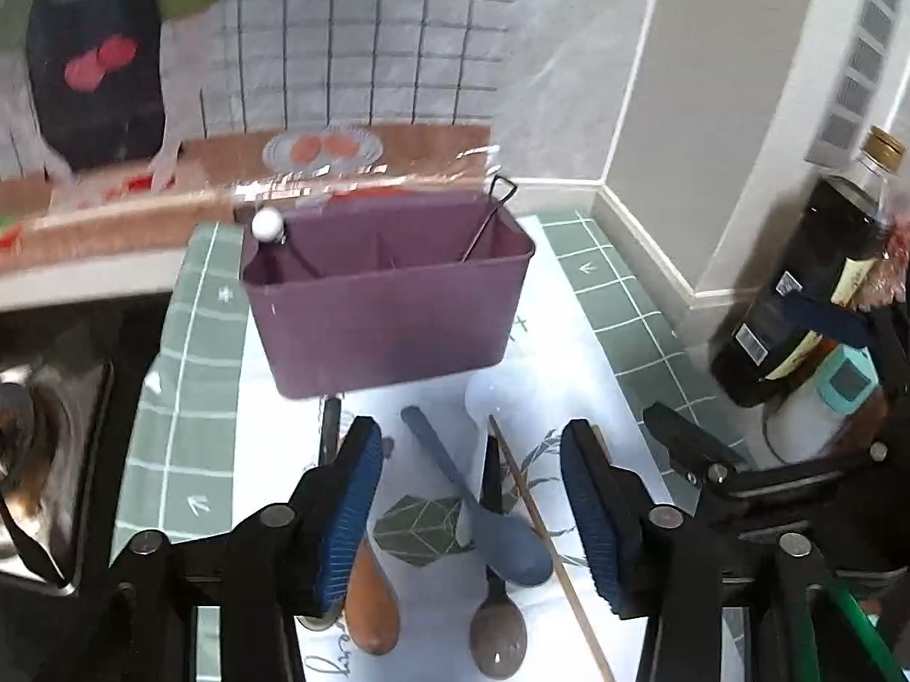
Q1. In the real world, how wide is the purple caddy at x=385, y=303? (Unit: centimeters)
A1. 17.8 centimeters or so.

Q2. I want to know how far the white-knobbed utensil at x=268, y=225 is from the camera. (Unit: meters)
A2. It's about 0.279 meters away.

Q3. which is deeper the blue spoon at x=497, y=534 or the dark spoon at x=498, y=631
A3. The blue spoon, by depth.

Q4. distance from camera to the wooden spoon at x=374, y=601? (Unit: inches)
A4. The depth is 8.5 inches.

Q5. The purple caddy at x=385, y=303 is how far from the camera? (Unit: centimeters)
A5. About 28.2 centimeters.

